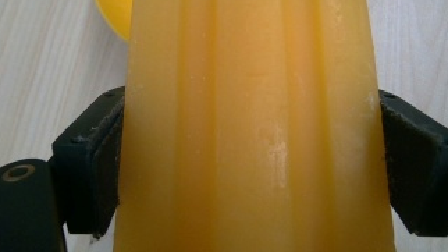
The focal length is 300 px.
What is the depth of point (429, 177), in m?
0.07
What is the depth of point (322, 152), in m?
0.07
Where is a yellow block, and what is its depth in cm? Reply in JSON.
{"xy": [253, 171], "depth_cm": 7.4}
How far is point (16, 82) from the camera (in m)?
0.20
